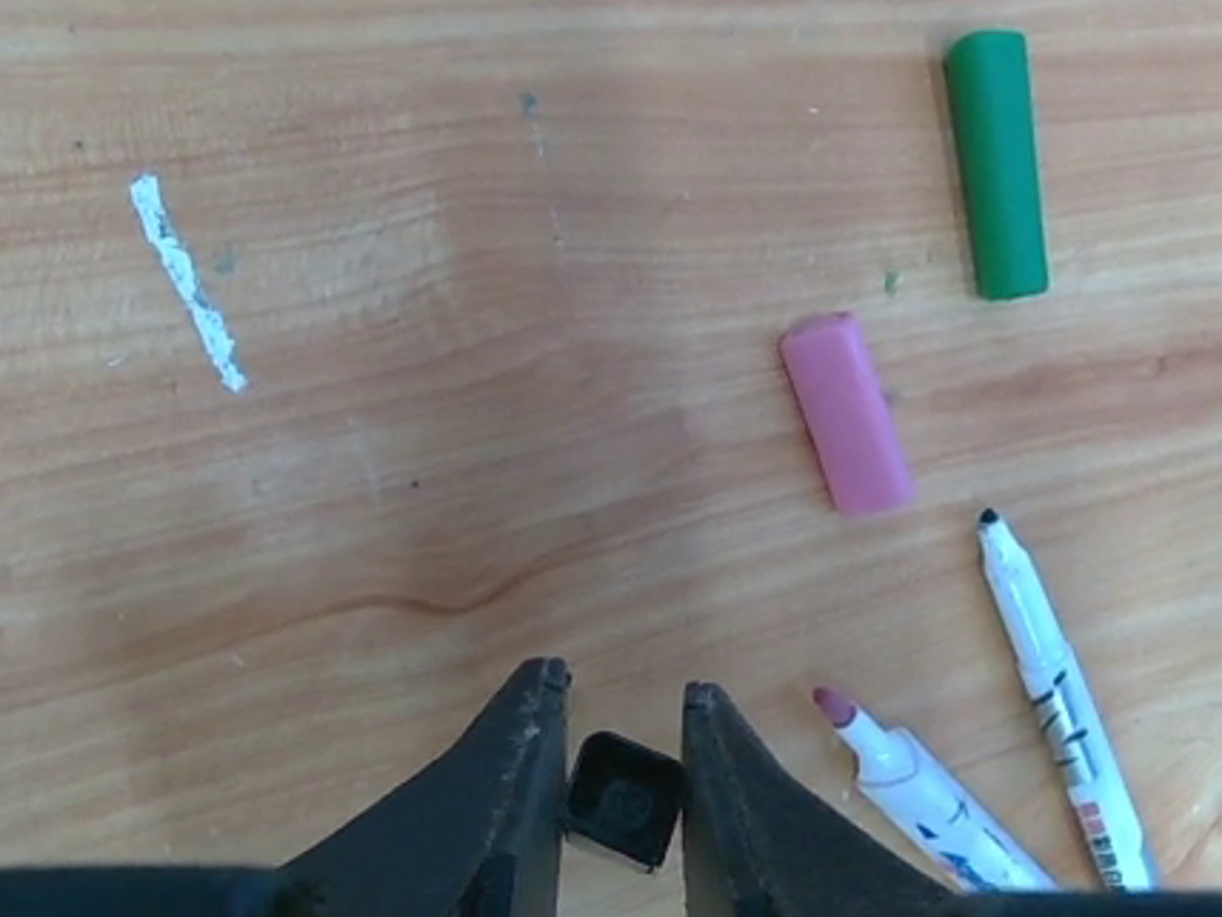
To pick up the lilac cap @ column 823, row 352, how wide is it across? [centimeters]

1.2 centimeters

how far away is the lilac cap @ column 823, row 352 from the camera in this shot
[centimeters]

16.7 centimeters

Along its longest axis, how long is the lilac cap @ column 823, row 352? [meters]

0.031 meters

